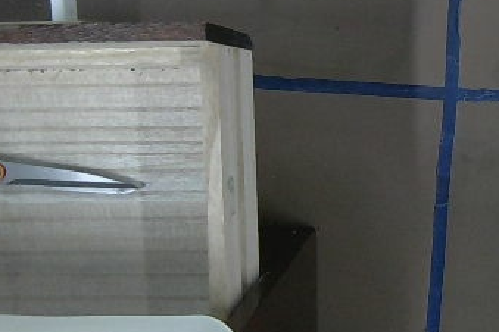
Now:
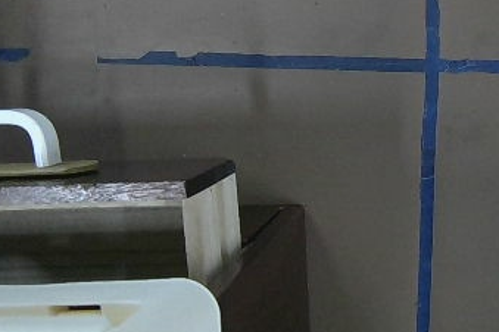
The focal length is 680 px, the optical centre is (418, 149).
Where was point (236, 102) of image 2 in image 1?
hidden
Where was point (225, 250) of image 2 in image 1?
[246, 278]
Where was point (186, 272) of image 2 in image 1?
[204, 305]
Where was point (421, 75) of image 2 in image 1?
[439, 103]
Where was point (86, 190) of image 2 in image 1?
moved
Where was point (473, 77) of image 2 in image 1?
[491, 106]
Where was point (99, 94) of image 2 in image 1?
hidden
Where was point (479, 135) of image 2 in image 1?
[494, 165]
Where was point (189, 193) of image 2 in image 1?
moved
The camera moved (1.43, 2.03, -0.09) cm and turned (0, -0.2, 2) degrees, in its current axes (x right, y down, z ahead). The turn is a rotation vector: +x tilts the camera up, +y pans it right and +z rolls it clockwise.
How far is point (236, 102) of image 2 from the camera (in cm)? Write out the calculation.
Same point in image 1: hidden, so can't triangulate
Estimated depth: about 51.3 cm
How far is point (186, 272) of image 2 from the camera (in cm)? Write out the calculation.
Same point in image 1: (204, 305)
Lens distortion: small
Corrected for the turn = (204, 305) rotated by (0, 0.2, -2) degrees = (212, 312)
Disparity in y = 312 - 272 = 40 px
Pixels from centre = 312 - 149 = 163 px
Depth = (focal length * move down - pixels from centre * move ahead) / disparity = (680 * 2.03 - 163 * (-0.09)) / 40 = (1380.4 - (-14.67)) / 40 = 1395.07 / 40 = 34.9 cm
